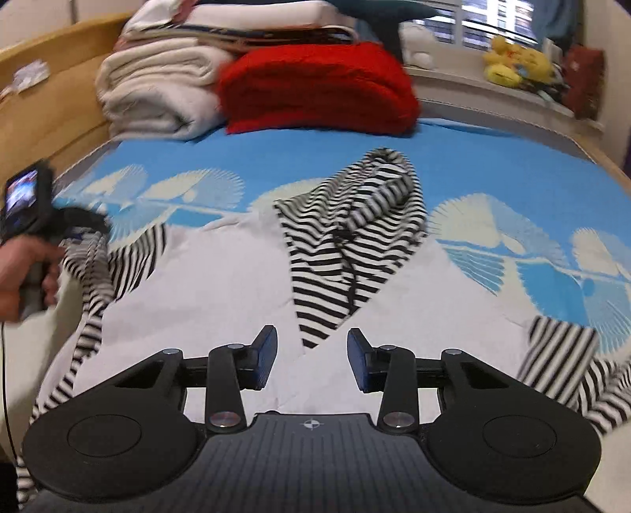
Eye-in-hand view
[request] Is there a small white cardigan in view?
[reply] yes
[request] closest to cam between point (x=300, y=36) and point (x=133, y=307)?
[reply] point (x=133, y=307)
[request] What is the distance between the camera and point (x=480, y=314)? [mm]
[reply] 303 millimetres
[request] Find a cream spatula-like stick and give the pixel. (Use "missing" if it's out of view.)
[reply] missing
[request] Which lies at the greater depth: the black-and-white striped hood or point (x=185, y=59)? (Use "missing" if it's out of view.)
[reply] point (x=185, y=59)
